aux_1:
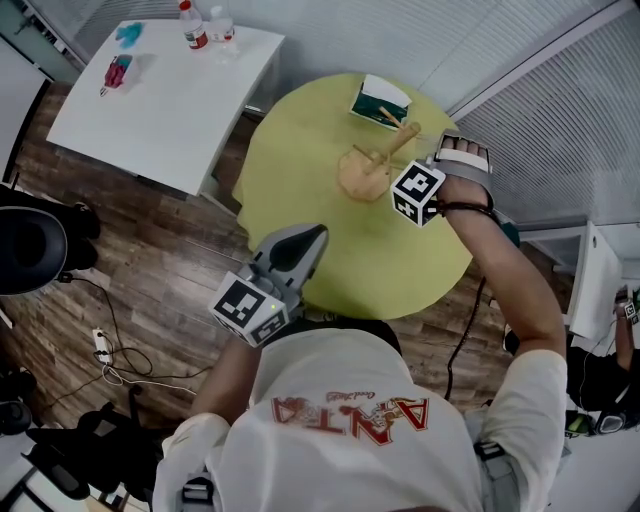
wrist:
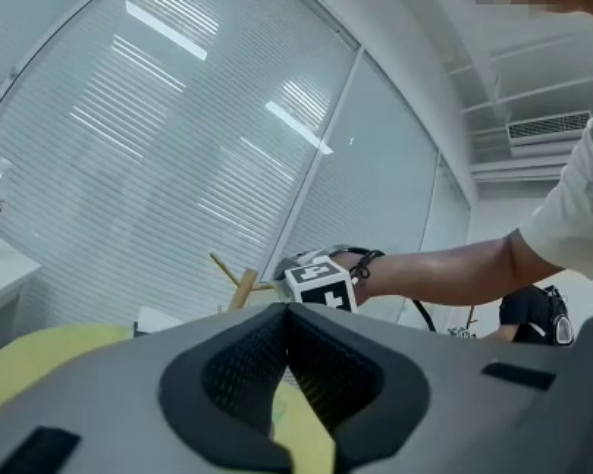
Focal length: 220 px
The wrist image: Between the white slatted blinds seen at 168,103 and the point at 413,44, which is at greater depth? point at 413,44
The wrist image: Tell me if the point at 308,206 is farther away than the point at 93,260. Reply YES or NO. YES
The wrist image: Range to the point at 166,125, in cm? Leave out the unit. 57.7
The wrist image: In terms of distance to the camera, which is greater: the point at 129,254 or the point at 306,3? point at 306,3
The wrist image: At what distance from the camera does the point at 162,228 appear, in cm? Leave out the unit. 62.6
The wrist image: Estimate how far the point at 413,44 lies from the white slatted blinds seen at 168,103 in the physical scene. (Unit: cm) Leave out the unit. 200.2
